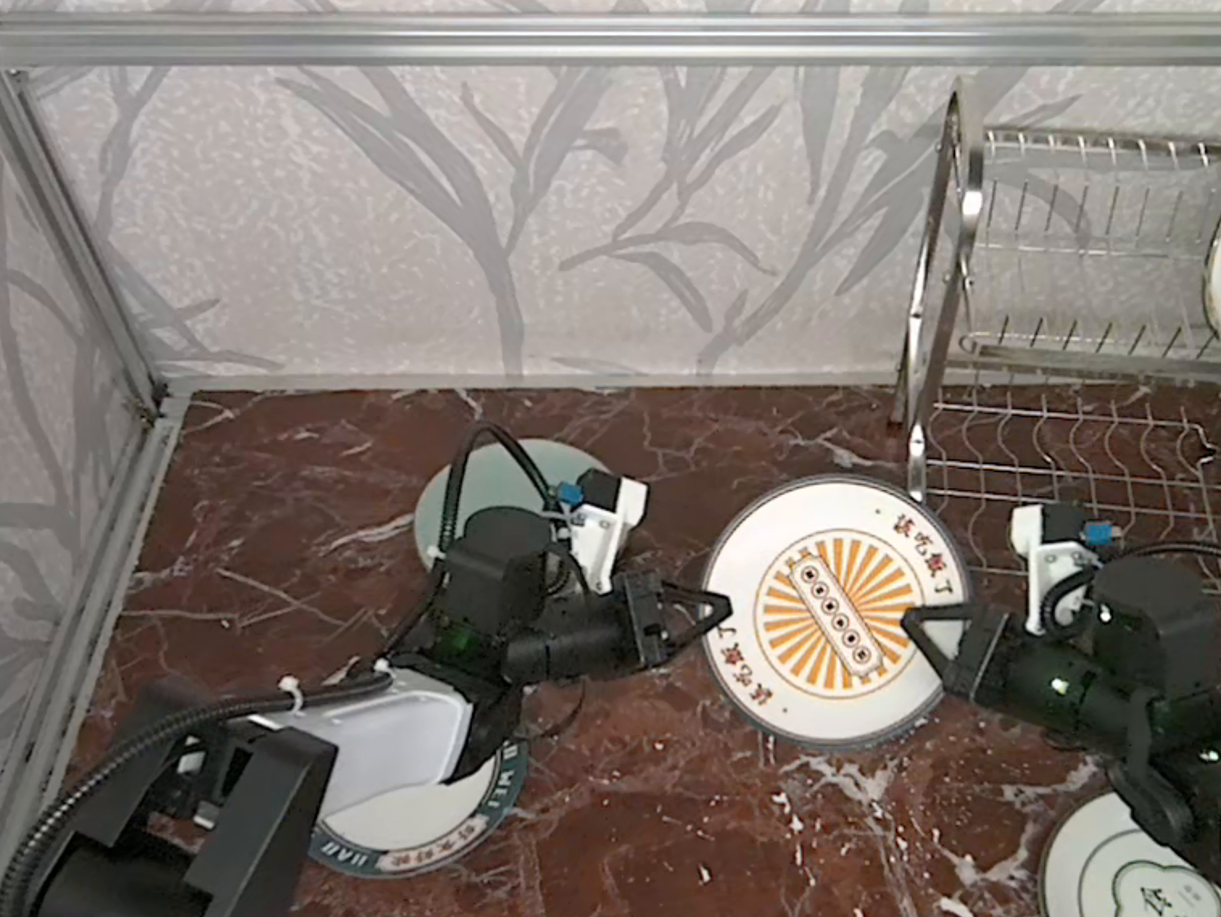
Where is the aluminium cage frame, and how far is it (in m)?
(10, 42), 0.961 m
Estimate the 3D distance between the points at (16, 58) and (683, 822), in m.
0.820
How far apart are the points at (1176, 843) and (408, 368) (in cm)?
89.6
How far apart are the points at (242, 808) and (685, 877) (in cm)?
48.5
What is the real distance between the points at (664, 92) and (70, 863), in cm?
77.8
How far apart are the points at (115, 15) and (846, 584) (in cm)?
74.2
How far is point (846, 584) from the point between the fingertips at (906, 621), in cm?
5.0
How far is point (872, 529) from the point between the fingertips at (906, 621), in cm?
7.2
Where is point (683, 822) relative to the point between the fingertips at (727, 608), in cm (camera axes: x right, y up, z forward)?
-3.1, -17.5, 5.4
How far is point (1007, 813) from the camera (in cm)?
94.4
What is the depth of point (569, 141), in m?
1.069
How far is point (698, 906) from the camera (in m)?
0.899
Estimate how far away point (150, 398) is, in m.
1.252
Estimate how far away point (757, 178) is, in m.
1.102
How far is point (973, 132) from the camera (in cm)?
83.0
